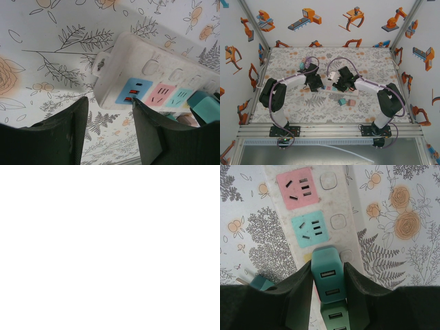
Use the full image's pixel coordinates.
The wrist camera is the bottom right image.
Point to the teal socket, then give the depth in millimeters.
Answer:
(310, 228), 145 millimeters

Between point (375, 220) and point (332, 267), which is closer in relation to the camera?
point (332, 267)

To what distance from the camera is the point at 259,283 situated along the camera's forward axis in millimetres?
167

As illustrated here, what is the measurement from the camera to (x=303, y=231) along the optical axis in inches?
5.70

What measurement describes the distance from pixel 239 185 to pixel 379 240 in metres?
0.188

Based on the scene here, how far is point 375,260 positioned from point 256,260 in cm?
16.6

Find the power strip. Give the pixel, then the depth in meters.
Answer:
(323,203), 0.139 meters

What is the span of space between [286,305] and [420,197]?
211mm

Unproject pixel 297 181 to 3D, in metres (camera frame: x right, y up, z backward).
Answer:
(-0.033, 0.064, -0.130)

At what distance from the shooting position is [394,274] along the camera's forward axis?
0.213 meters

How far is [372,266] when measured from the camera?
0.203m

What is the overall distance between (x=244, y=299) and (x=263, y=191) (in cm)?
15.4

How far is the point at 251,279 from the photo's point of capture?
18.4 cm

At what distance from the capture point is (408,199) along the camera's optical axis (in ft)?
0.596

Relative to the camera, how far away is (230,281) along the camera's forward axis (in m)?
0.180

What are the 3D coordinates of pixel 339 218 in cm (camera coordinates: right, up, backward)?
(0.9, 3.1, -14.6)

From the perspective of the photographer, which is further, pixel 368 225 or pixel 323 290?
pixel 368 225

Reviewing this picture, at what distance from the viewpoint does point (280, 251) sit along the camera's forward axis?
178 millimetres

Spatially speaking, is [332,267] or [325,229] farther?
[325,229]
